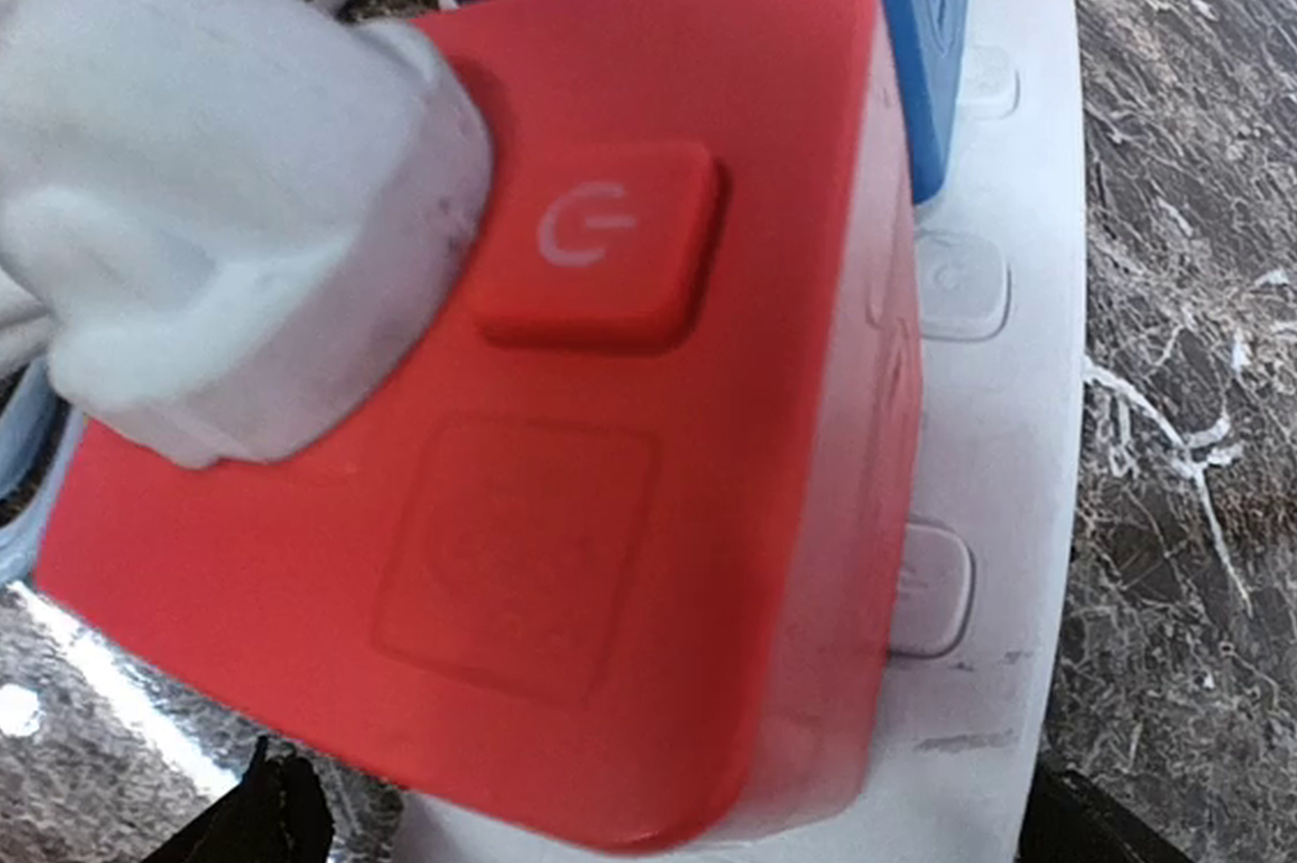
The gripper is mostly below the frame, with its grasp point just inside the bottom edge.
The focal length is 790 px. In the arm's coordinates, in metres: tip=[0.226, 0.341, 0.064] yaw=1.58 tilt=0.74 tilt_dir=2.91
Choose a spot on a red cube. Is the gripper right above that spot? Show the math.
Red cube: at (550, 425)
Going straight down, the gripper lands at: (692, 826)
Offset right in the picture ≈ -0.021 m
Offset up in the picture ≈ 0.034 m
Picture right, in the arm's axes = (cos(yaw), sin(yaw)) = (cos(1.58), sin(1.58)) = (-0.009, 1.000)
Picture up, in the arm's axes = (-sin(yaw), cos(yaw)) = (-1.000, -0.009)
Move = offset right × picture right + offset up × picture up = -0.021 × (-0.009, 1.000) + 0.034 × (-1.000, -0.009) = (-0.034, -0.021) m
Target = tip + move = (0.226, 0.341) + (-0.034, -0.021) = (0.192, 0.320) m
Length of the move = √((-0.034)² + (-0.021)²) = 0.040 m
Lined up (within 0.02 m)? 0.040 ≥ 0.02, so no
